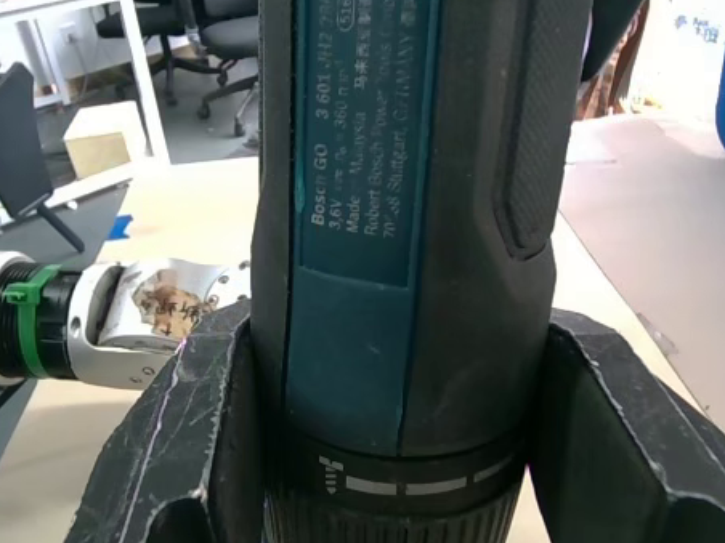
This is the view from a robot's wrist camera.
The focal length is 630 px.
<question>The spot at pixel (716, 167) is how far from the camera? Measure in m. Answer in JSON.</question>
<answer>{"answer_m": 0.548}</answer>
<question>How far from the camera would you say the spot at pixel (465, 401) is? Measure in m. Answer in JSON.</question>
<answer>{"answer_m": 0.070}</answer>
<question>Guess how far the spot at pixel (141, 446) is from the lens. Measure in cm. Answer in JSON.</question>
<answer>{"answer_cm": 6.1}</answer>
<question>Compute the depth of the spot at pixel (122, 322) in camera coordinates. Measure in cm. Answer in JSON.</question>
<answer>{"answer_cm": 26.2}</answer>
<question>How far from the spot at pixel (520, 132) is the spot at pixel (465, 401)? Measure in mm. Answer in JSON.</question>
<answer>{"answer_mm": 30}</answer>
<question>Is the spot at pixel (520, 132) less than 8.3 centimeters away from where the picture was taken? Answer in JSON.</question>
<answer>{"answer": true}</answer>
